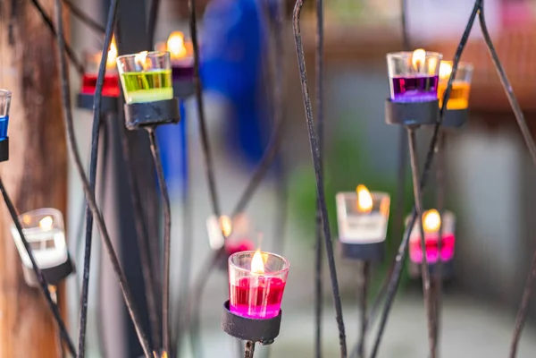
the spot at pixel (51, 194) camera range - 1.33 metres.
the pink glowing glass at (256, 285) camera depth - 0.85 metres.
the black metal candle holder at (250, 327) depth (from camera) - 0.85 metres.
